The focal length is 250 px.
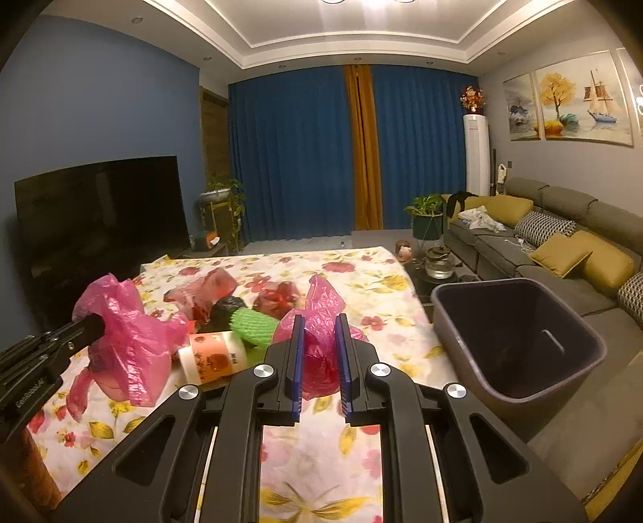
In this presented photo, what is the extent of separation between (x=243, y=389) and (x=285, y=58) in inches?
131.77

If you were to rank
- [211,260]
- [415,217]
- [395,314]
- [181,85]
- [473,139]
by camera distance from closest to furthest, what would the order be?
[395,314] → [211,260] → [415,217] → [181,85] → [473,139]

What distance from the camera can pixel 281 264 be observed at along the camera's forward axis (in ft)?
2.119

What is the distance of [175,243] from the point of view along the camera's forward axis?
68.60 inches

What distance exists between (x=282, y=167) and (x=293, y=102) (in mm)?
931

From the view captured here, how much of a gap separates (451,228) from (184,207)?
8.817ft

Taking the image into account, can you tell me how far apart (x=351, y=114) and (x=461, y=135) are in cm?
153.9

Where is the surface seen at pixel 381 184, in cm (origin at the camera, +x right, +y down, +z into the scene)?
(81.4, -103.4, 309.4)

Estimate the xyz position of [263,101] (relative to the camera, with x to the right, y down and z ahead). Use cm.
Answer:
(-76.6, -219.6, 280.9)

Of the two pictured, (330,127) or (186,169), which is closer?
(186,169)

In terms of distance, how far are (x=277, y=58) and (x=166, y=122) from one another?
162.8 centimetres

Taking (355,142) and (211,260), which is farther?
(355,142)

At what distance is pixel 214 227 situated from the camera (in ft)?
7.485

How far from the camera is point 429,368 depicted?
10.47 inches

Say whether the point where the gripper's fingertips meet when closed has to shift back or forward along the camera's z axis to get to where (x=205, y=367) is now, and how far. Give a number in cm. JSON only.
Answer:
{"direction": "forward", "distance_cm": 12.0}

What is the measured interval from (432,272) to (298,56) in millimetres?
2900

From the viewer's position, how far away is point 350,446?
0.614 feet

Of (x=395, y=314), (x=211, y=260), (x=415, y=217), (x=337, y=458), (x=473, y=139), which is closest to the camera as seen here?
(x=337, y=458)

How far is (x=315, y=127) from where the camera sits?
2.903 m

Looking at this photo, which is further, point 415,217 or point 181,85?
point 181,85

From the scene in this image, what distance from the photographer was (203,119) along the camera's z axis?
2331 millimetres

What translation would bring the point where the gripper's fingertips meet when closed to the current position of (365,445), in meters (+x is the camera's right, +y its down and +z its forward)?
(0.041, 0.136, 0.057)

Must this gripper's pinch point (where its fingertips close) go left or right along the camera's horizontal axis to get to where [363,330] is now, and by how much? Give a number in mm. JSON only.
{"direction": "right", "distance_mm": 64}

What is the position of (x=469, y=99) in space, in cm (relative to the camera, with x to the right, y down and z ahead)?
(198.6, -216.5, 231.0)

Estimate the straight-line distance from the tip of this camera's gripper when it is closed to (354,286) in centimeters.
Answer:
37.5

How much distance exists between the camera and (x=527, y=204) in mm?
1748

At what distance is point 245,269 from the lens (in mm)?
628
